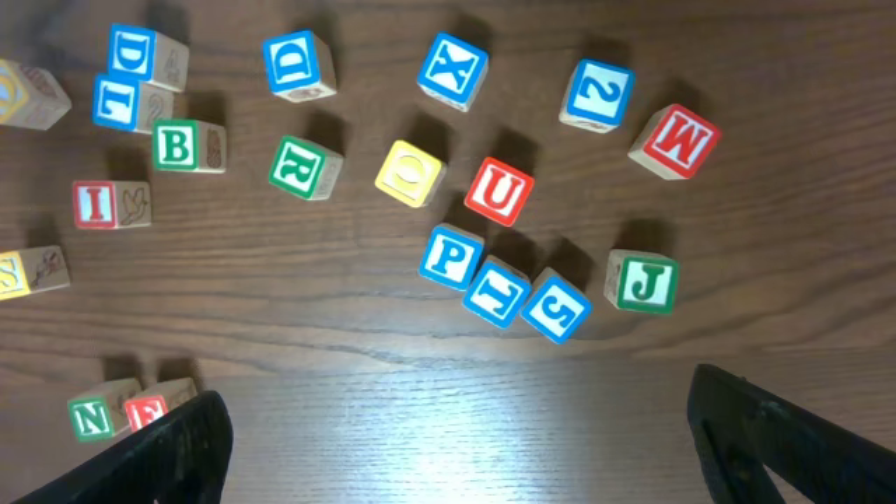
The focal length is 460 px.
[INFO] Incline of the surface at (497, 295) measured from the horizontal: 1 deg
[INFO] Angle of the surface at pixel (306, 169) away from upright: 89 deg
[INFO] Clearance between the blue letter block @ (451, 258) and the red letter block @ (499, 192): 1.3 cm
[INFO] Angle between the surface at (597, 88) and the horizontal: 0 deg
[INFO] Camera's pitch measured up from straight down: 10 deg
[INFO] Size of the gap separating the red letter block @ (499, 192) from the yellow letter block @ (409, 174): 1.8 cm
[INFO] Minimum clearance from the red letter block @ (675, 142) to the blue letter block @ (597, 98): 1.3 cm
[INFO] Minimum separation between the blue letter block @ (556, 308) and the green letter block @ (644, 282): 1.1 cm
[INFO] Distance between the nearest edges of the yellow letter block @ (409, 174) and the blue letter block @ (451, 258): 1.4 cm
